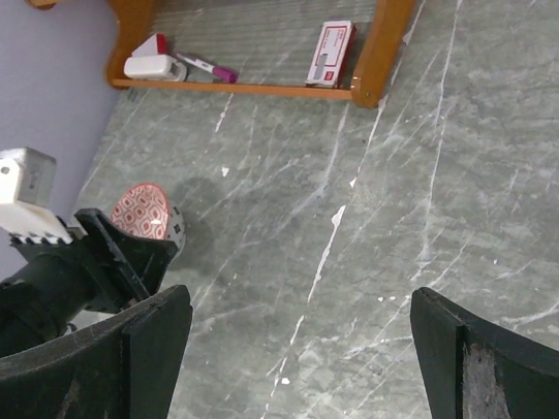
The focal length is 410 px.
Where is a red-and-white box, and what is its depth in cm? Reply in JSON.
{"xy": [327, 69], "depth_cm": 41.6}
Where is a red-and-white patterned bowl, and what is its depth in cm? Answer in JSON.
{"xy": [144, 212], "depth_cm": 49.2}
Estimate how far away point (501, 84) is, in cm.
34.0
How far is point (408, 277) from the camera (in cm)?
34.3
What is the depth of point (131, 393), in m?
0.098
